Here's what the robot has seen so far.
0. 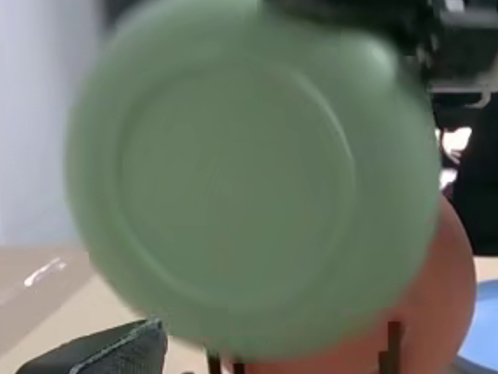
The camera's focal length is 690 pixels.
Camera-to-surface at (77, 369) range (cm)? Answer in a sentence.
Looking through the camera, the surface at (77, 369) is about 7.5 cm away.

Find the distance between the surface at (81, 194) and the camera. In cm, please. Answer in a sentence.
The range from the camera to the surface at (81, 194) is 29.5 cm.

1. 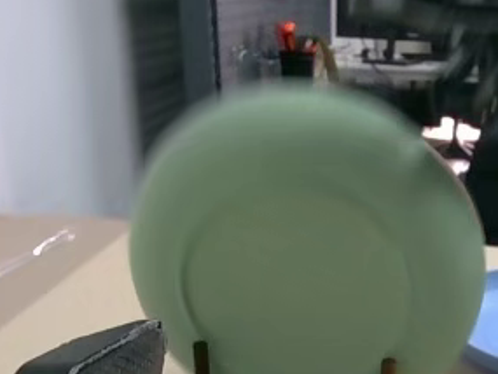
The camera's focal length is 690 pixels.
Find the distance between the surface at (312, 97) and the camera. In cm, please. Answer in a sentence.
Relative to the camera, the surface at (312, 97) sits at a depth of 32.4 cm.

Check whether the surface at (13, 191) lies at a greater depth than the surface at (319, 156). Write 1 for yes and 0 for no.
1

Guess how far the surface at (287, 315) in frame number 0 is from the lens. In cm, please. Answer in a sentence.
The surface at (287, 315) in frame number 0 has a depth from the camera of 29.2 cm.

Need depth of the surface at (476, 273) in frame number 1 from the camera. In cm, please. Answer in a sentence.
Seen from the camera, the surface at (476, 273) in frame number 1 lies at a depth of 33.4 cm.

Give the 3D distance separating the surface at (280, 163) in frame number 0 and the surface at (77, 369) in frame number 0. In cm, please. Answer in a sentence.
In the real scene, the surface at (280, 163) in frame number 0 and the surface at (77, 369) in frame number 0 are separated by 20.1 cm, point to point.

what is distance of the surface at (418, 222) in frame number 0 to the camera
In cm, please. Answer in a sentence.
As far as I can tell, the surface at (418, 222) in frame number 0 is 27.5 cm from the camera.

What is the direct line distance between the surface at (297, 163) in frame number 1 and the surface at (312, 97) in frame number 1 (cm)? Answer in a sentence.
The distance separating the surface at (297, 163) in frame number 1 and the surface at (312, 97) in frame number 1 is roughly 3.1 cm.

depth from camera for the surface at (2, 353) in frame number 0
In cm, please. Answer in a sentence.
Measured from the camera, the surface at (2, 353) in frame number 0 is 60.4 cm away.

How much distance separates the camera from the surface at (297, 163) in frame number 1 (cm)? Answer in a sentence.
The depth of the surface at (297, 163) in frame number 1 is 32.0 cm.

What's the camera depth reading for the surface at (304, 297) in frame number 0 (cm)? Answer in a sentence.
Looking through the camera, the surface at (304, 297) in frame number 0 is about 28.5 cm away.

